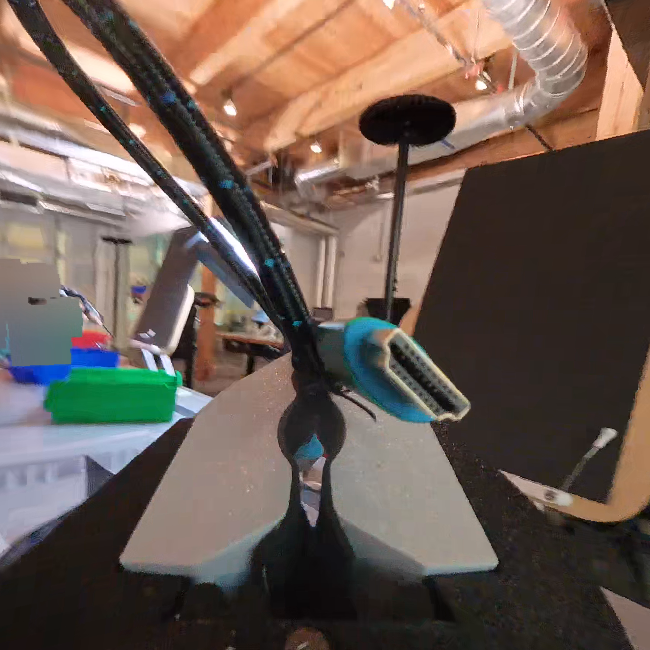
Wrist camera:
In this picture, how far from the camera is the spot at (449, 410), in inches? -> 3.3 in, roughly.
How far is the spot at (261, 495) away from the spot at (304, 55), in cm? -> Around 468.3 cm, point to point.
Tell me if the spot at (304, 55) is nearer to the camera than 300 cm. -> no
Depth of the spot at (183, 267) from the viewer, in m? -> Estimated at 1.334 m.
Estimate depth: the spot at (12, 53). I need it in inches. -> Estimated at 146.8 in.
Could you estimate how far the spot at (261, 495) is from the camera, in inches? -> Close to 2.8 in.
